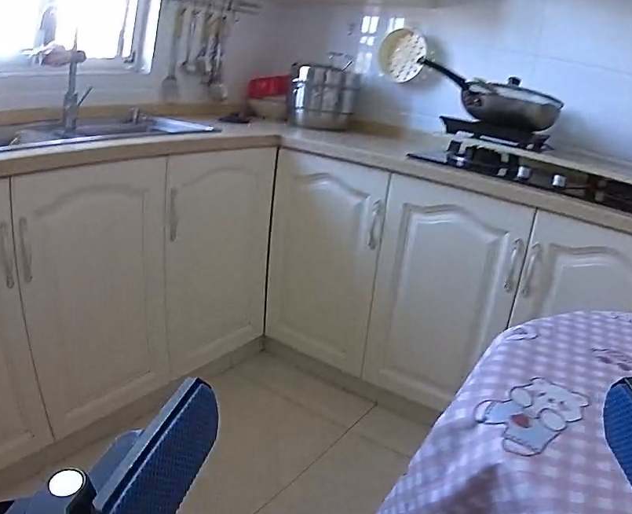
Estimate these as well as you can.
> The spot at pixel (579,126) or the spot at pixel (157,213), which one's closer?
the spot at pixel (157,213)
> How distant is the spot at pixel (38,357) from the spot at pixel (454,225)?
1.09 m
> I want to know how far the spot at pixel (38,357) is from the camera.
1.00 m
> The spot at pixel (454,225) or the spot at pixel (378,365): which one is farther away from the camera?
the spot at pixel (378,365)
